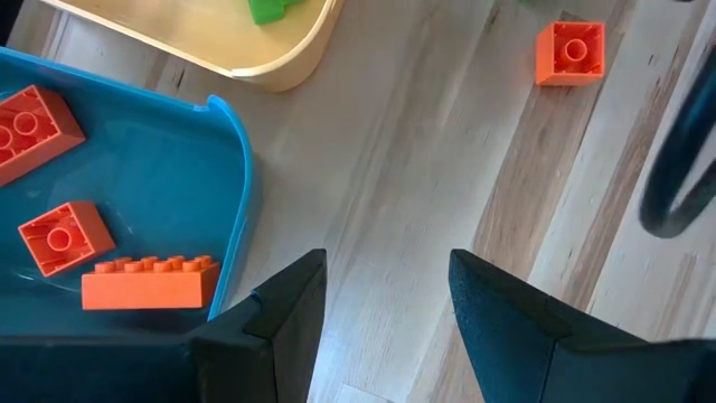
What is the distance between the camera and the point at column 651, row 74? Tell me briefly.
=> The z-distance from the camera to the point at column 651, row 74 is 0.236 meters.
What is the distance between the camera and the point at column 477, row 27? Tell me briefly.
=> The z-distance from the camera to the point at column 477, row 27 is 0.233 meters.
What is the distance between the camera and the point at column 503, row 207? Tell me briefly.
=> The z-distance from the camera to the point at column 503, row 207 is 0.235 meters.
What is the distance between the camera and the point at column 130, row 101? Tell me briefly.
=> The z-distance from the camera to the point at column 130, row 101 is 0.199 meters.
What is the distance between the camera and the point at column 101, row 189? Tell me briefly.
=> The z-distance from the camera to the point at column 101, row 189 is 0.224 meters.
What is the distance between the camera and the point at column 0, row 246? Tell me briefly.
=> The z-distance from the camera to the point at column 0, row 246 is 0.222 meters.
